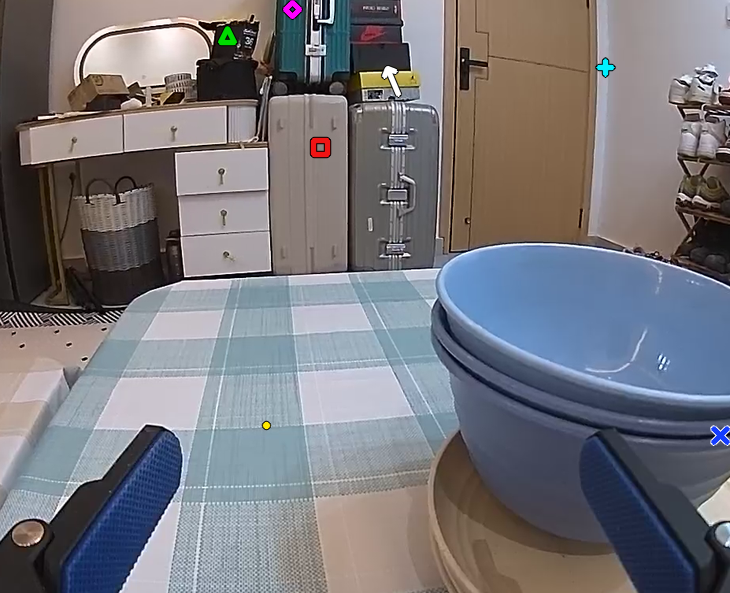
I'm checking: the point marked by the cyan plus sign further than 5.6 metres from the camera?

No.

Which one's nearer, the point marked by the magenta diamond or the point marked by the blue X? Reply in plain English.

The point marked by the blue X is closer.

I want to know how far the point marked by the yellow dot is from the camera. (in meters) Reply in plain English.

0.4 metres or so.

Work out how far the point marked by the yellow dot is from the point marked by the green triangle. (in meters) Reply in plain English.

roughly 2.2 metres

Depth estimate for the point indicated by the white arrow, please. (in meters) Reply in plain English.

It's 2.2 metres away.

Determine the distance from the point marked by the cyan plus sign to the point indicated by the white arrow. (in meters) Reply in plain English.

I get 1.8 metres.

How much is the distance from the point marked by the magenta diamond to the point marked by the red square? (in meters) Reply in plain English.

0.7 metres or so.

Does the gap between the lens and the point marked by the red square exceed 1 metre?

Yes.

